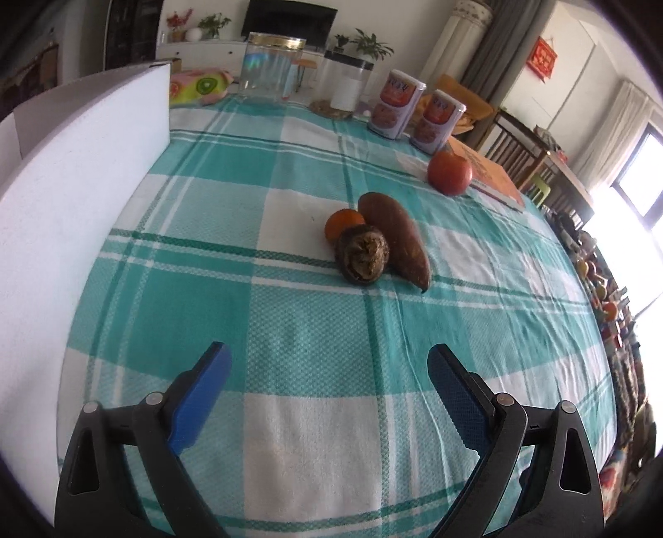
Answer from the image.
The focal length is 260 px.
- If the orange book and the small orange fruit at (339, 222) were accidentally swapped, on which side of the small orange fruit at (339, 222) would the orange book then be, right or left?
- Left
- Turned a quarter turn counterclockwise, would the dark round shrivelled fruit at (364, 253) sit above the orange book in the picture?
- No
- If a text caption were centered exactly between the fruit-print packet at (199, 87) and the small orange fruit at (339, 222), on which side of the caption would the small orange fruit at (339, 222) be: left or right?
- Right
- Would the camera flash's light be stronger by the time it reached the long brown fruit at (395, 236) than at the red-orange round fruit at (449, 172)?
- Yes
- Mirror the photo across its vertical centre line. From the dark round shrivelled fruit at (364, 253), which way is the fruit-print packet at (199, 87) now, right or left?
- Right
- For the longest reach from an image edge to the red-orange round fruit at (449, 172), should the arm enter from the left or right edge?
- Left
